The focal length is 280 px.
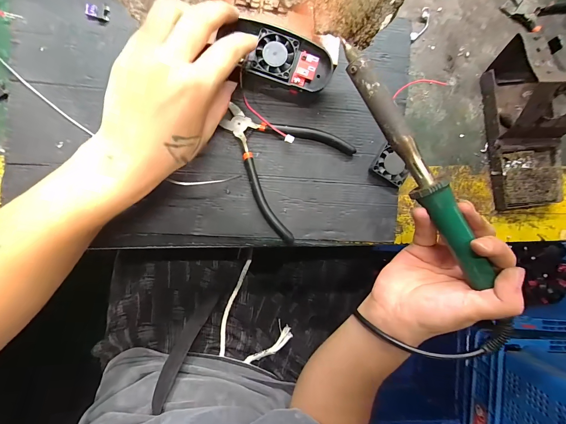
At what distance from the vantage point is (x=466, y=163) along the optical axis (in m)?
0.336

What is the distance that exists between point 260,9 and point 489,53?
0.275 m

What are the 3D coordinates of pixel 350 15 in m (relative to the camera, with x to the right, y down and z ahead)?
(0.062, -0.181, 0.261)

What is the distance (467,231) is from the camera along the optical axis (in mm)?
228

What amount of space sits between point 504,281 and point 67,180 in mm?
342

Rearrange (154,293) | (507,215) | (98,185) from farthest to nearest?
(154,293) > (507,215) > (98,185)

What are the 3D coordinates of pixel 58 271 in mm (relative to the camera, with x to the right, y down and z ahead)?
(-193, 51, 243)

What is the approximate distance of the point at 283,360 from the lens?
426 millimetres

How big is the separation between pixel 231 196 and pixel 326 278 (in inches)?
9.70

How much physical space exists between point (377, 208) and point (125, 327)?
0.385 m

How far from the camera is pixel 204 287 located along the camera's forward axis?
1.429ft

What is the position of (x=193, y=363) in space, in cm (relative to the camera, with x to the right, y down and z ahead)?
(-11.8, 20.1, 37.5)

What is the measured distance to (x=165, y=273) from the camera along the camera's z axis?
0.435 meters

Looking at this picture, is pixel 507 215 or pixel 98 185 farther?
pixel 507 215

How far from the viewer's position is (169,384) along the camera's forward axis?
0.338 meters

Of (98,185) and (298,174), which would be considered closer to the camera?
(98,185)

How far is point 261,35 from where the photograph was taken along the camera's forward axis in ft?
0.905

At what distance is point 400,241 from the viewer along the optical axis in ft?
1.063

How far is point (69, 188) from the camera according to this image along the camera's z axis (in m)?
0.214

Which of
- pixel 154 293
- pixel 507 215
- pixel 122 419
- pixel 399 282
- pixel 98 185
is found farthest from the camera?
pixel 154 293

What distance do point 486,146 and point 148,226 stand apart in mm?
398

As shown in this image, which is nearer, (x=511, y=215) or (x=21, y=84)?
(x=21, y=84)

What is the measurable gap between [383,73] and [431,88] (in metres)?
0.064
